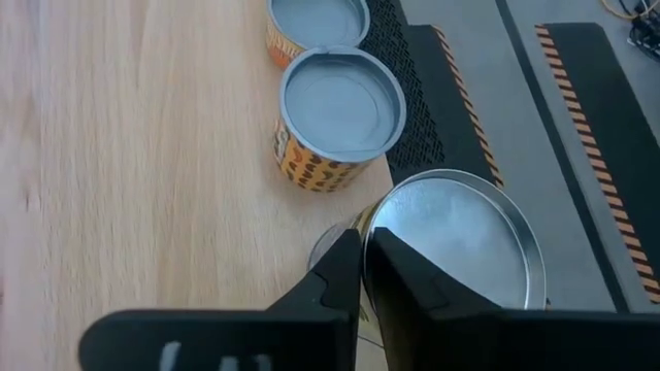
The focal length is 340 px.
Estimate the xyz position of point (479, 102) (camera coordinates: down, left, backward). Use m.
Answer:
(-0.257, -0.430, -1.009)

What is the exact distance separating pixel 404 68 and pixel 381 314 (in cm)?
89.4

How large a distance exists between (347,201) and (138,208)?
0.117m

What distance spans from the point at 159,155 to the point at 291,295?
0.524 ft

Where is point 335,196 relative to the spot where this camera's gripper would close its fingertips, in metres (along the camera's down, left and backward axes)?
(-0.014, 0.011, -0.101)

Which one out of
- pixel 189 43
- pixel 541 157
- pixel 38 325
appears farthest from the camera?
pixel 541 157

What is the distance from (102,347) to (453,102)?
996 millimetres

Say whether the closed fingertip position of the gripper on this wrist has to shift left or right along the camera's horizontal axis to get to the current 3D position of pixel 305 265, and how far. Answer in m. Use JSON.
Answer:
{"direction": "left", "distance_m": 0.028}

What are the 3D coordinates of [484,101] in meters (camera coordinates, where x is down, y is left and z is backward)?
(-0.262, -0.445, -1.016)

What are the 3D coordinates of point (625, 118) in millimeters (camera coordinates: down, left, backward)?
(-243, -1007, -1170)

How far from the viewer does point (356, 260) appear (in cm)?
8.2

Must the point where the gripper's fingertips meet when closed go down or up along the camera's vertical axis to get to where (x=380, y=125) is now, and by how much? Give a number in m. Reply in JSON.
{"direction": "up", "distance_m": 0.050}

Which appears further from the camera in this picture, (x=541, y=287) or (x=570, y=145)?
(x=570, y=145)

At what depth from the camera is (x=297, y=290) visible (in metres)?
0.067

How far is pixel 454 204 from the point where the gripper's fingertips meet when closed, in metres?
0.034

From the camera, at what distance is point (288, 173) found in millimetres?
199

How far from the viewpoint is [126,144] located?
0.187 m

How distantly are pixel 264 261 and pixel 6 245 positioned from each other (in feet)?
0.405

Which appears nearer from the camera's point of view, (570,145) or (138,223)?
(138,223)

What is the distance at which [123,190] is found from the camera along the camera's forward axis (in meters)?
0.181

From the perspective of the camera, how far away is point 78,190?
0.175 m

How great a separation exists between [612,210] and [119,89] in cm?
131.2

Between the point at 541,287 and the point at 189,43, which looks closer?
the point at 541,287

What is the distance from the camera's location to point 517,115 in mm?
1042

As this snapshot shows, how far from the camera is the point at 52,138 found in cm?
17.9

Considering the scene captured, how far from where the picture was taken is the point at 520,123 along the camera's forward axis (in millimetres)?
1036

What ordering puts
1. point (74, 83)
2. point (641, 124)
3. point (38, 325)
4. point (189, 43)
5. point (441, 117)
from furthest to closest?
point (641, 124) > point (441, 117) > point (189, 43) > point (74, 83) > point (38, 325)
